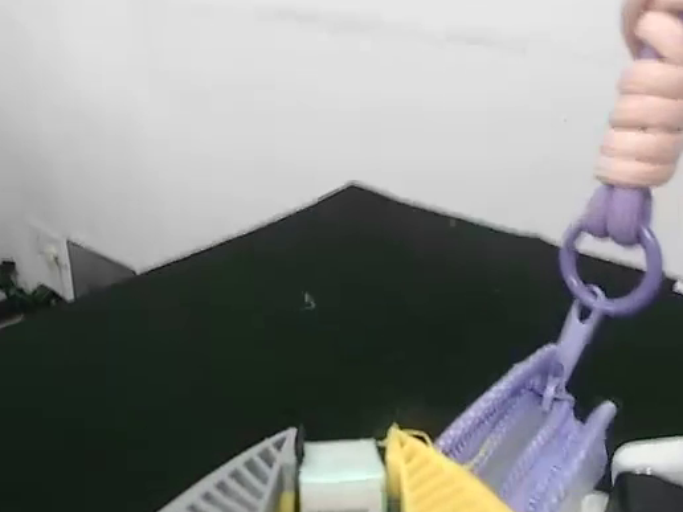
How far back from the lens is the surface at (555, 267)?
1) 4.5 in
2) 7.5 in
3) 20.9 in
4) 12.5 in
3
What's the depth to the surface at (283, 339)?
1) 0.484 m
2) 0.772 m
1
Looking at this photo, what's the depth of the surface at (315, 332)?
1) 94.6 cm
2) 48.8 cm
2
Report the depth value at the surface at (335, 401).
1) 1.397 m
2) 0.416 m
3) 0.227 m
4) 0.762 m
2
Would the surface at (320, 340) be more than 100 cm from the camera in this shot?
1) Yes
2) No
2
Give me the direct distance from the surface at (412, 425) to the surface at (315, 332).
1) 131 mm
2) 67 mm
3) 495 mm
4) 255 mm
1
